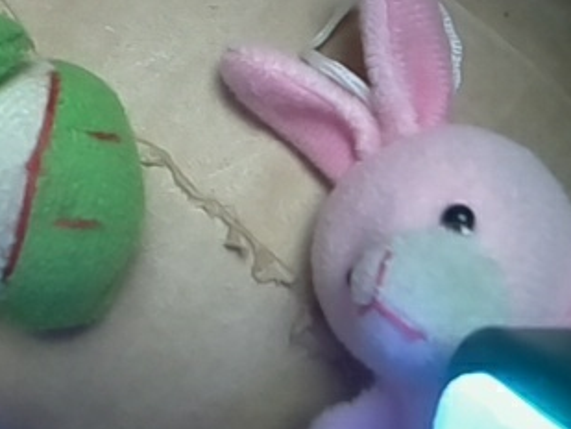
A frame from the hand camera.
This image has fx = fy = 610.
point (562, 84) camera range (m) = 0.13
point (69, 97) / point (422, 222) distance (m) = 0.05
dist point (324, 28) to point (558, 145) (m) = 0.05
